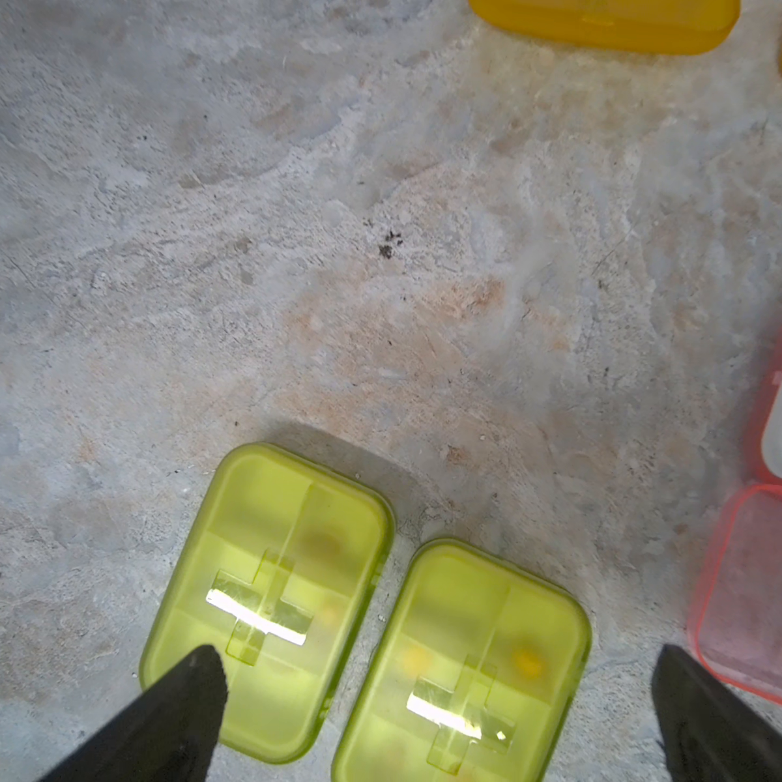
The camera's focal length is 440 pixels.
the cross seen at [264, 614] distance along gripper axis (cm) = 4.9
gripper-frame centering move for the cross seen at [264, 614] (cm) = 6.1 left / 4.4 down
